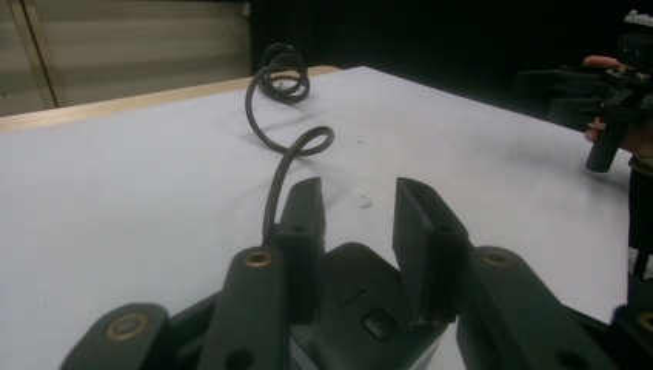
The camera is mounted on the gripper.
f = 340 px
Query: Depth to the spot at x=74, y=26, please.
Result: About 120.6cm
Query: How much more distant than the spot at x=245, y=162 is the spot at x=472, y=142?
Result: About 11.5cm
Query: What's the camera's distance to the spot at x=219, y=76?
Result: About 175.5cm
Query: i need the depth for the spot at x=553, y=93
Result: About 38.2cm
Query: i need the depth for the spot at x=436, y=293
Result: About 8.0cm
Query: Give me the range from the camera to the spot at x=70, y=307.
Result: About 18.4cm
Query: I want to know how far the spot at x=74, y=26 is from the spot at x=70, y=307.
Result: About 143.6cm
